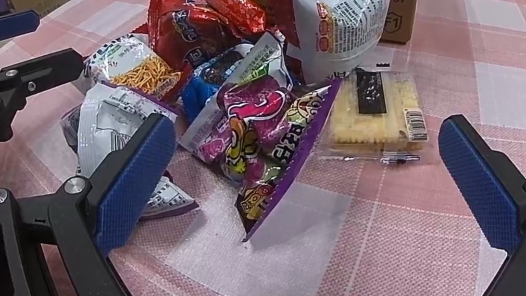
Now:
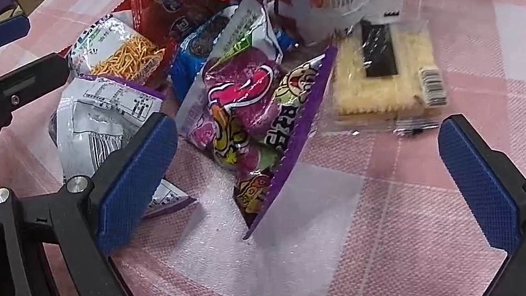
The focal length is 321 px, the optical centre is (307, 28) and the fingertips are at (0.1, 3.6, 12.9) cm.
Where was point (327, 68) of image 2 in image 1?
[331, 98]
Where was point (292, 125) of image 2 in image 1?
[297, 142]
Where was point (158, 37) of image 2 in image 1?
[172, 62]
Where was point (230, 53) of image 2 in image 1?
[248, 79]
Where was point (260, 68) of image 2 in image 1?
[274, 92]
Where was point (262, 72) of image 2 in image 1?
[276, 95]
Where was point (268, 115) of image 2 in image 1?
[278, 131]
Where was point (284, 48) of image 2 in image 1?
[292, 81]
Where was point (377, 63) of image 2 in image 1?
[369, 103]
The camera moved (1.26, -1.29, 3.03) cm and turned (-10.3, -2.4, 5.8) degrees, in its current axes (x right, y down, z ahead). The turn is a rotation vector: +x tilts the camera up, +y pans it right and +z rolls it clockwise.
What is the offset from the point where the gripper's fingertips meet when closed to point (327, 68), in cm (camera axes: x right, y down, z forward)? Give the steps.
Match in image 1: (331, 98)
Lens distortion: small
With the camera's turn undone = (331, 98) rotated by (10.3, 2.4, -5.8) degrees = (348, 36)
Disparity in y = 36 - 68 = -32 px
Pixels from centre = 36 - 28 = 8 px
Depth = (focal length · move down - pixels from centre · move ahead) / disparity = (321 · (-1.29) - 8 · 3.03) / (-32) = (-414.09 - 24.24) / (-32) = -438.33 / (-32) = 13.7 cm
Right of the camera = (x - centre x) · depth / focal length = (327 - 307) · 13.7 / 321 = 0.9 cm
Down from the camera = (y - centre y) · depth / focal length = (68 - 28) · 13.7 / 321 = 1.7 cm
From the fingertips = (right, down, depth) - fingertips = (0.9, 1.7, 13.7) - (0.1, 3.6, 12.9) = (0.8, -1.9, 0.8) cm
Between the fingers? maybe
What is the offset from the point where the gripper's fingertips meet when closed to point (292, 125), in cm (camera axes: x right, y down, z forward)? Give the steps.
Match in image 1: (297, 142)
Lens distortion: small
With the camera's turn undone = (297, 142) rotated by (10.3, 2.4, -5.8) degrees = (319, 80)
Disparity in y = 80 - 125 = -45 px
Pixels from centre = 80 - 28 = 52 px
Depth = (focal length · move down - pixels from centre · move ahead) / disparity = (321 · (-1.29) - 52 · 3.03) / (-45) = (-414.09 - 157.56) / (-45) = -571.65 / (-45) = 12.7 cm
Right of the camera = (x - centre x) · depth / focal length = (292 - 307) · 12.7 / 321 = -0.6 cm
Down from the camera = (y - centre y) · depth / focal length = (125 - 28) · 12.7 / 321 = 3.8 cm
From the fingertips = (right, down, depth) - fingertips = (-0.6, 3.8, 12.7) - (0.1, 3.6, 12.9) = (-0.7, 0.2, -0.2) cm
Between the fingers? yes
